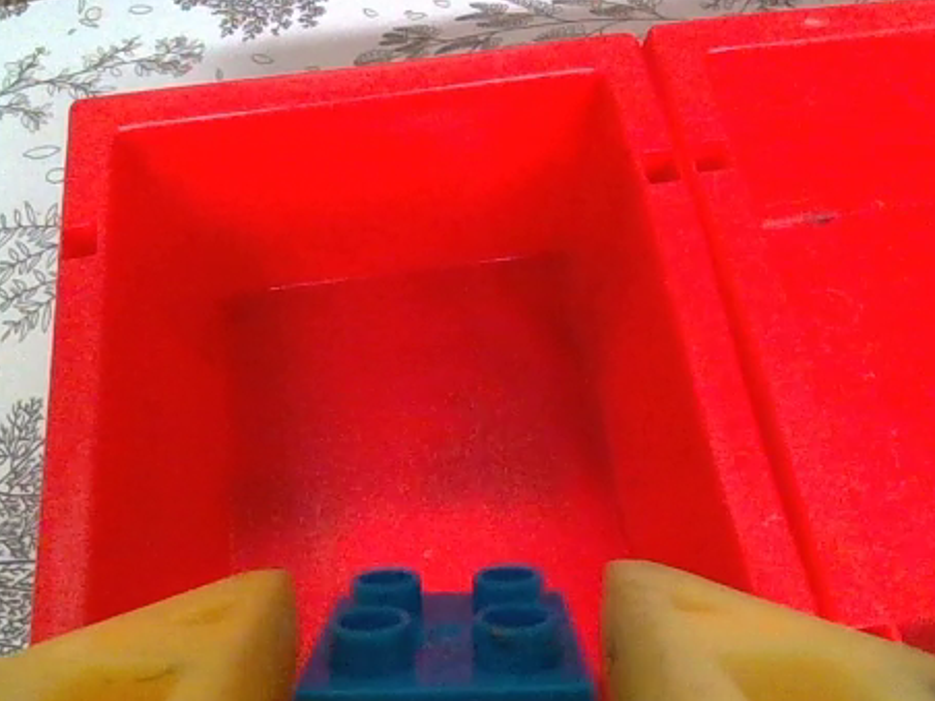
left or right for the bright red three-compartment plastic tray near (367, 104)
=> left
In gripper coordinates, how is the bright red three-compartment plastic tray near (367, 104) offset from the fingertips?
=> Left by 1.6 cm, then up by 3.8 cm, then forward by 9.8 cm.
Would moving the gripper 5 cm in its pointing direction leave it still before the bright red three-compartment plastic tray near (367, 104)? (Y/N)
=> Y.
